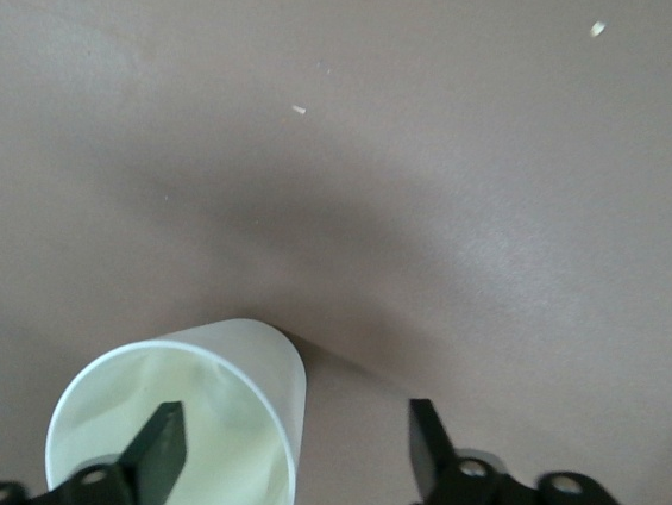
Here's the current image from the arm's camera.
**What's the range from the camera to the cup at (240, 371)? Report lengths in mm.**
126 millimetres

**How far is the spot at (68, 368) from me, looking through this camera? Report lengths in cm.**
21.5 centimetres

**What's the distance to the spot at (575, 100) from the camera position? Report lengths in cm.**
18.5 centimetres

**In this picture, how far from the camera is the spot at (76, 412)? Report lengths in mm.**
139 millimetres

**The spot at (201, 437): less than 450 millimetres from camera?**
yes

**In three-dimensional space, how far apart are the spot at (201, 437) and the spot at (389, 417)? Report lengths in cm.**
8.1 centimetres

